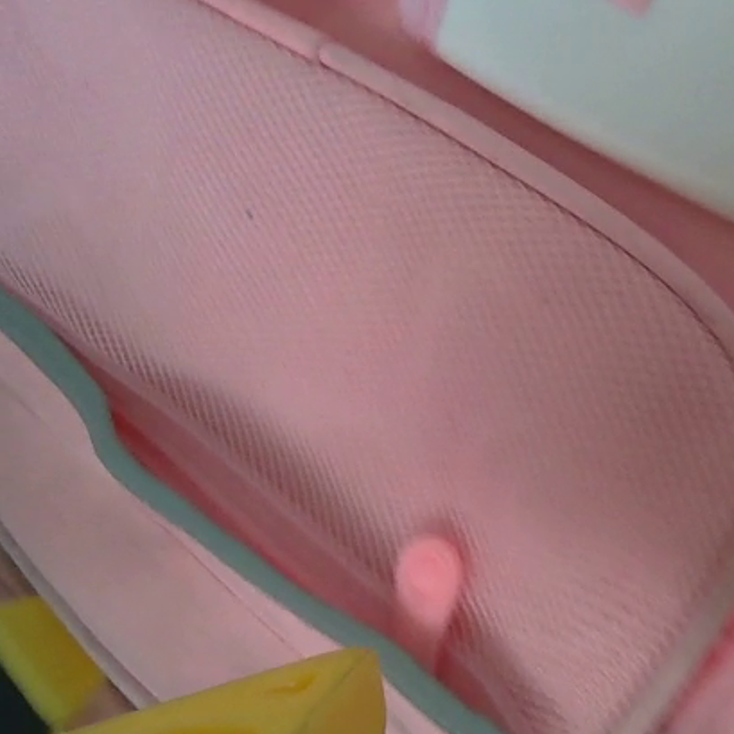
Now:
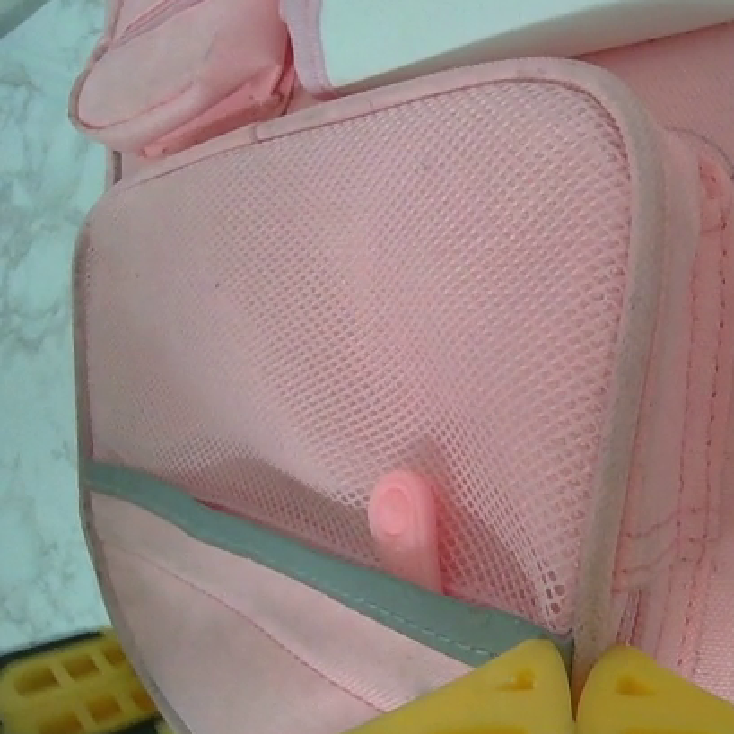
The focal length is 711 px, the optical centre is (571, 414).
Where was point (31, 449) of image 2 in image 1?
out of view
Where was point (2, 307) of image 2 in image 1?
out of view
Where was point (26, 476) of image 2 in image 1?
out of view
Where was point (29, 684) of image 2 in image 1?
out of view
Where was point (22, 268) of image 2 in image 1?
out of view
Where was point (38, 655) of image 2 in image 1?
out of view
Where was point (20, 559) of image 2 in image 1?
out of view
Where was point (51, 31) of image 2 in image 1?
out of view
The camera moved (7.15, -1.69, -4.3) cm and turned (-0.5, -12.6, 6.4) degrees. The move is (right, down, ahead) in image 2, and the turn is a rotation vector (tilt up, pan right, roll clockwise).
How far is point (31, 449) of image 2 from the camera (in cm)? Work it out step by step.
In image 1: out of view, so can't triangulate
Estimated depth ≈ 53.7 cm
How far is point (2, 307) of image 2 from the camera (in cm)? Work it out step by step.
In image 1: out of view, so can't triangulate
Estimated depth ≈ 56.5 cm
